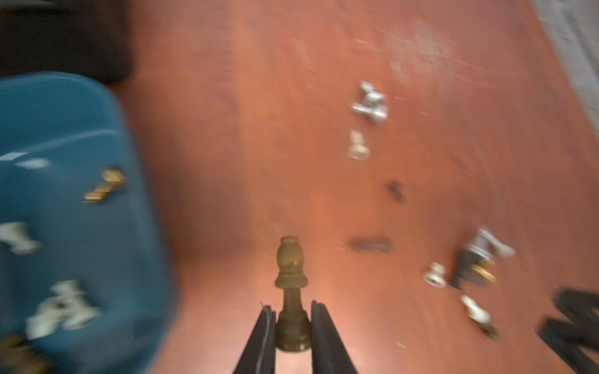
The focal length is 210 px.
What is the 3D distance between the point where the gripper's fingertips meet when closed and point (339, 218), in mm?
167

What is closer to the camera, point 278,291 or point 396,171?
point 278,291

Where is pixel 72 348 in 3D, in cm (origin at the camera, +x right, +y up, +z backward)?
(-19.8, -13.1, -18.4)

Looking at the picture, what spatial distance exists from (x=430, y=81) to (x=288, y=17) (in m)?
0.240

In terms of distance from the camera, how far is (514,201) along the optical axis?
0.291 m

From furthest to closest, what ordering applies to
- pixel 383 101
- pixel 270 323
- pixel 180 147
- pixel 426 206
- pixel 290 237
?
pixel 383 101 → pixel 426 206 → pixel 180 147 → pixel 290 237 → pixel 270 323

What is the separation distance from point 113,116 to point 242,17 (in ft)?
0.774

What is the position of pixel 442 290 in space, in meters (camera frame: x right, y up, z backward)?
(0.175, -0.111, -0.248)

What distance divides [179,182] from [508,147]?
1.507ft

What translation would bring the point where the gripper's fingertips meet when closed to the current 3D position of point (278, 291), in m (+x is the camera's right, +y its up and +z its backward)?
(-0.019, -0.051, -0.129)

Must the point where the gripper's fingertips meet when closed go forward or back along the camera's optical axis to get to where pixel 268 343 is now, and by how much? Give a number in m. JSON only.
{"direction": "back", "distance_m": 0.029}

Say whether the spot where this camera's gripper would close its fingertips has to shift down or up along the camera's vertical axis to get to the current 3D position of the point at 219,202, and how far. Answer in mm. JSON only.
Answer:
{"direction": "up", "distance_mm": 37}

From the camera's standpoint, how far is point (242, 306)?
21.6cm

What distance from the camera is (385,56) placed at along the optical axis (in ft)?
1.074

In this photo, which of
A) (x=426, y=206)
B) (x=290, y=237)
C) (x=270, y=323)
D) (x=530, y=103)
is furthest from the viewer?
(x=530, y=103)

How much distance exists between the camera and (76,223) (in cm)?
20.8

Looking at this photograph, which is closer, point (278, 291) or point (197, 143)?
point (278, 291)

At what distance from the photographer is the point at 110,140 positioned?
23.1 cm

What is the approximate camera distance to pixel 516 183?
299mm

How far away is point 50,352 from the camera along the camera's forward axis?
0.181 meters

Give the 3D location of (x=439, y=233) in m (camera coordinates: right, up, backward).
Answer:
(0.182, -0.052, -0.265)

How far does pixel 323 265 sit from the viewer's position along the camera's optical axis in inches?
9.33

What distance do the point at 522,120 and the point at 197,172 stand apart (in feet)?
1.602

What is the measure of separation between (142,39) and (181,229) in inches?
9.62

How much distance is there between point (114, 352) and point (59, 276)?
85 mm

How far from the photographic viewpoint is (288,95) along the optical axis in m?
0.286

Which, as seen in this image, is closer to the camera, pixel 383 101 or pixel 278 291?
pixel 278 291
